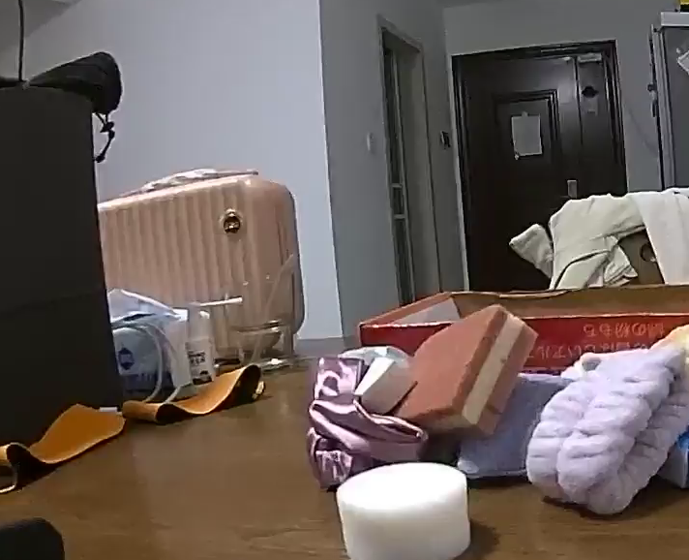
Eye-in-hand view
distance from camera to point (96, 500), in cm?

44.8 cm.

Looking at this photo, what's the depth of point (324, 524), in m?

0.359 m.

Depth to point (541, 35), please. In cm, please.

486.7 cm.

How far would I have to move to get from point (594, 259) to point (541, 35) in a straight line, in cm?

399.1 cm.

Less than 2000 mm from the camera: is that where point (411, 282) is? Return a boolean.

False

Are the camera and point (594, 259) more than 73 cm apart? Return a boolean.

True

